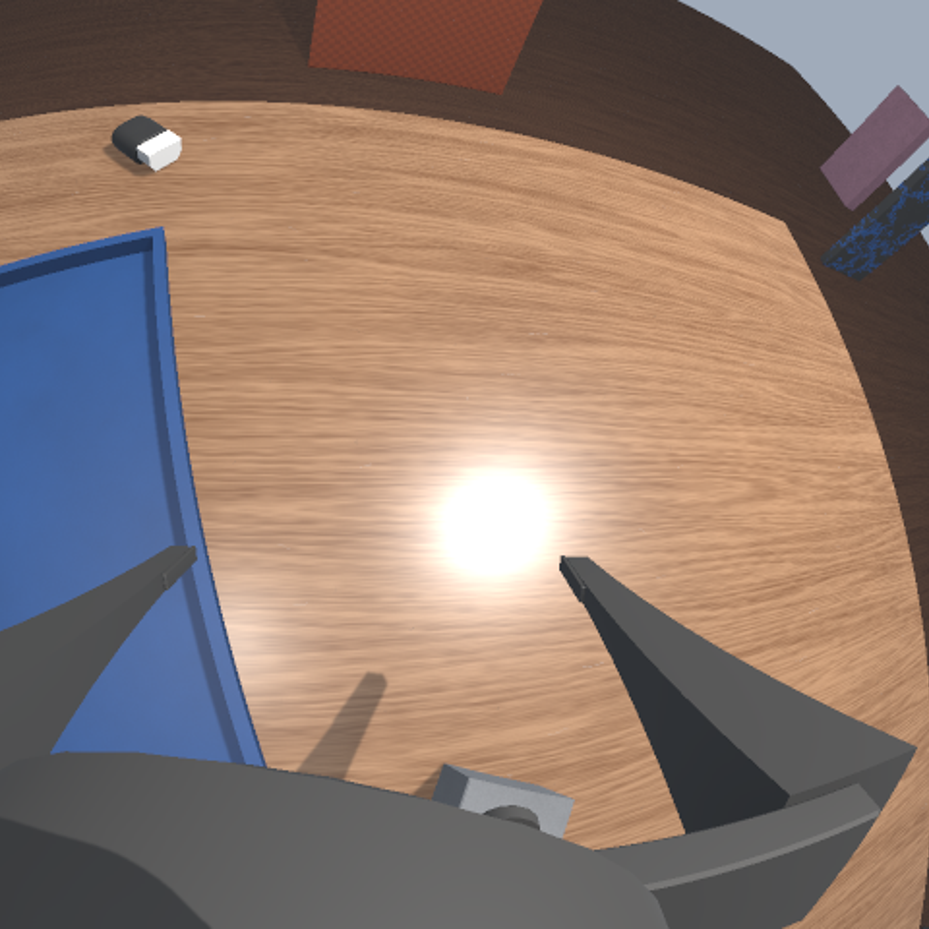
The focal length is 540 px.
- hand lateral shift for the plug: left by 14.2 centimeters
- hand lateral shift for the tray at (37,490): left by 14.3 centimeters
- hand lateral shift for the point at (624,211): right by 15.8 centimeters
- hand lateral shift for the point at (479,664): right by 3.5 centimeters
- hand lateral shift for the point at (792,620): right by 22.5 centimeters
